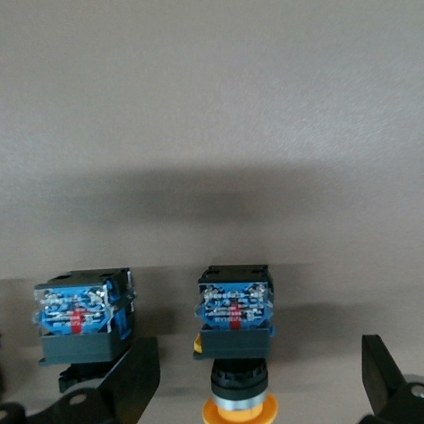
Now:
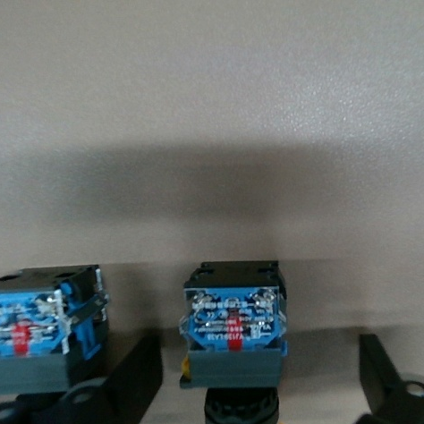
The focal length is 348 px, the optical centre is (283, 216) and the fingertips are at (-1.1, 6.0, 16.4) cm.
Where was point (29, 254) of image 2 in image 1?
[76, 259]
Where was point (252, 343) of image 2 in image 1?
[247, 324]
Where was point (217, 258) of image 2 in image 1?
[221, 262]
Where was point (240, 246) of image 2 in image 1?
[239, 252]
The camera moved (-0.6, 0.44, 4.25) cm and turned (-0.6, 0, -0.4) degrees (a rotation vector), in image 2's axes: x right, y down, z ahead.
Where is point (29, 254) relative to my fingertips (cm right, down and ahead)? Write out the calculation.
Match in image 1: (76, 259)
Lens distortion: small
With the camera's turn undone = (76, 259) rotated by (0.6, 0, 0.4) degrees = (76, 254)
Parallax in x = 76 − 29 = 47 px
Pixels from centre = 76 − 283 = -207 px
Depth = (focal length × move right − pixels from centre × move ahead) / parallax = (348 × (-0.6) − (-207) × 4.25) / 47 = (-208.8 − (-879.75)) / 47 = 670.95 / 47 = 14.3 cm
Right of the camera ≈ -10.6 cm
Down from the camera ≈ 1.6 cm
From the fingertips = (right, down, depth) − fingertips = (-10.6, 1.6, 14.3) − (-1.1, 6.0, 16.4) = (-9.5, -4.4, -2.1) cm
Would the fingertips close on that exact spot? no
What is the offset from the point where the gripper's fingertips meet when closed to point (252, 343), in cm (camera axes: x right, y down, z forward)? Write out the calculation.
Match in image 1: (247, 324)
Lens distortion: small
With the camera's turn undone = (247, 324) rotated by (0.6, 0, 0.4) degrees = (246, 320)
Parallax in y = 320 − 343 = -23 px
Pixels from centre = 320 − 216 = 104 px
Depth = (focal length × move down − pixels from centre × move ahead) / parallax = (348 × 0.44 − 104 × 4.25) / (-23) = (153.12 − 442) / (-23) = -288.88 / (-23) = 12.6 cm
Right of the camera = (x − centre x) × depth / focal length = (252 − 283) × 12.6 / 348 = -1.1 cm
Down from the camera = (y − centre y) × depth / focal length = (343 − 216) × 12.6 / 348 = 4.6 cm
From the fingertips = (right, down, depth) − fingertips = (-1.1, 4.6, 12.6) − (-1.1, 6.0, 16.4) = (0.0, -1.4, -3.8) cm
Would the fingertips close on that exact spot? maybe
